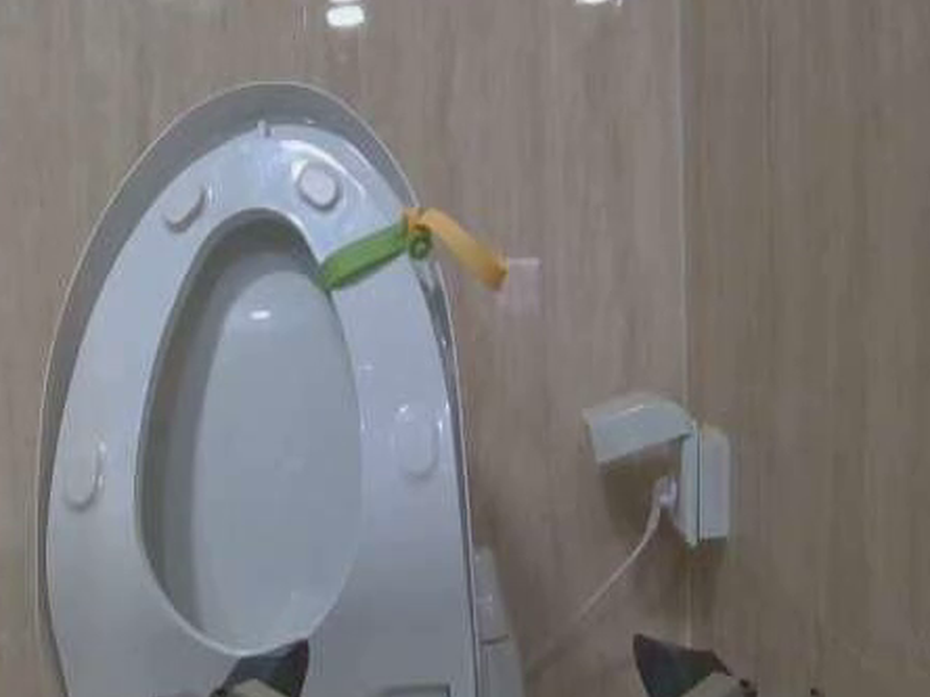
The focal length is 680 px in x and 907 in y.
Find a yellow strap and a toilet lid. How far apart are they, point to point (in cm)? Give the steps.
Yellow strap: pixel (463, 252), depth ≈ 57.3 cm
Toilet lid: pixel (254, 471), depth ≈ 64.8 cm
Difference across the image ≈ 24.4 cm
Depth difference = 64.8 - 57.3 = 7.5 cm
Total distance = sqrt(difference across the image^2 + depth difference^2) = sqrt(24.4^2 + 7.5^2) = 25.5 cm
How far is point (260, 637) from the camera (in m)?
0.64
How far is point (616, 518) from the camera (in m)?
0.93
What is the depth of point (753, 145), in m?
0.68
